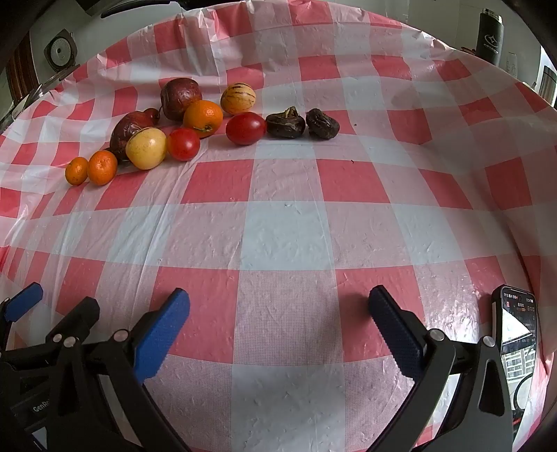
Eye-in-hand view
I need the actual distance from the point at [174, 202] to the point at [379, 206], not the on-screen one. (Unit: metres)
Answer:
0.165 m.
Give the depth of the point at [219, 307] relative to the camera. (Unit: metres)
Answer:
0.111 m.
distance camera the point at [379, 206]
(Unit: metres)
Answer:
0.155 m.
